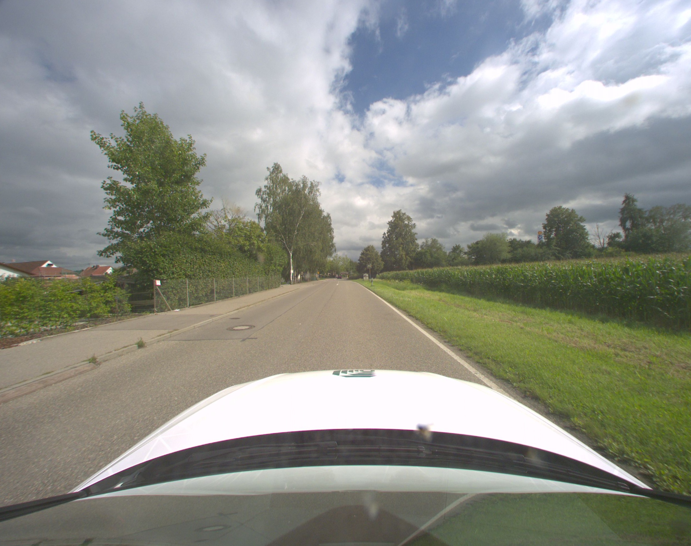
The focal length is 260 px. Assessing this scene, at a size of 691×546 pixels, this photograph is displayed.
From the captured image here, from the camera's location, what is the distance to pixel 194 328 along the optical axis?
7387 mm

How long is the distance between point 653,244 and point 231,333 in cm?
10671

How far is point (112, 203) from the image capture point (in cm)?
1113

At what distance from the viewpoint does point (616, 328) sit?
6197mm

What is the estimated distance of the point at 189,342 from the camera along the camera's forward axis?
233 inches

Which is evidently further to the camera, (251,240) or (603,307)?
(251,240)

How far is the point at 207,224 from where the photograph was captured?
1398 cm

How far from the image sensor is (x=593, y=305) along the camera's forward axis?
30.7 feet

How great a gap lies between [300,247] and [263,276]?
14707 mm

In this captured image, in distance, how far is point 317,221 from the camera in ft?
126

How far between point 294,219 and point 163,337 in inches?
1266

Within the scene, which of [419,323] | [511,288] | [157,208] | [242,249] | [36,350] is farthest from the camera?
[242,249]

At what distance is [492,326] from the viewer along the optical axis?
6.71 metres

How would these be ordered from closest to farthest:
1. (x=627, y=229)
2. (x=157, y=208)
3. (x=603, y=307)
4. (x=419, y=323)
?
(x=419, y=323)
(x=603, y=307)
(x=157, y=208)
(x=627, y=229)

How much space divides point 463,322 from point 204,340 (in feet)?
21.6

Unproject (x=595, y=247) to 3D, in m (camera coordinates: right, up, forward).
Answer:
(73.91, 7.02, 77.78)

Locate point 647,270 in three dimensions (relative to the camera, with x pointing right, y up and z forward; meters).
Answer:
(8.75, 0.02, 7.60)

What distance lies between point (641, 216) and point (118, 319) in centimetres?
11827

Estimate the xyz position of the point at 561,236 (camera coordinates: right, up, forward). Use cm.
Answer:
(6347, 1043, 7760)

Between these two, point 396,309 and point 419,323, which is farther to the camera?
point 396,309

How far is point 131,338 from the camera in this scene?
596cm

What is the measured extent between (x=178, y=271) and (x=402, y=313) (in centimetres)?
956

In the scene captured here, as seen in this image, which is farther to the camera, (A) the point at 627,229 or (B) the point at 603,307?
(A) the point at 627,229
